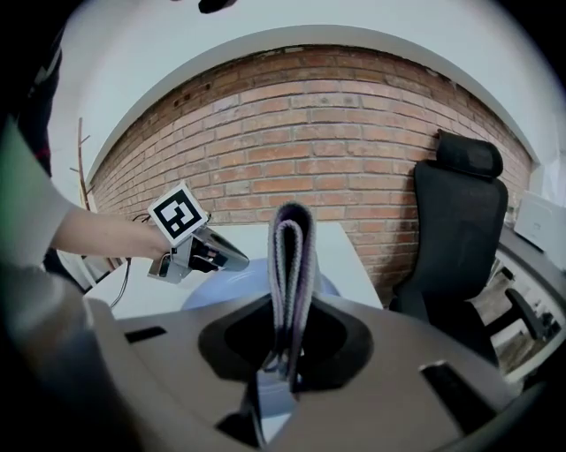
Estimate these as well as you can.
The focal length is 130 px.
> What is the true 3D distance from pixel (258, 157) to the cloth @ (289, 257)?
473 millimetres
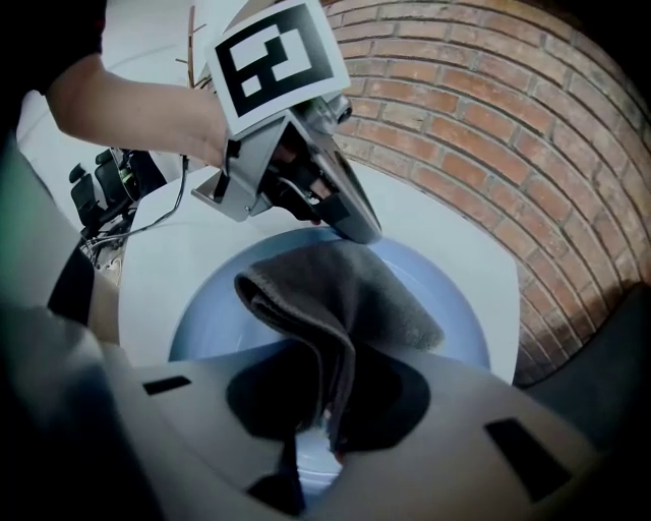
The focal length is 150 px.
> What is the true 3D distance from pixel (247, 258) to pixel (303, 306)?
85 millimetres
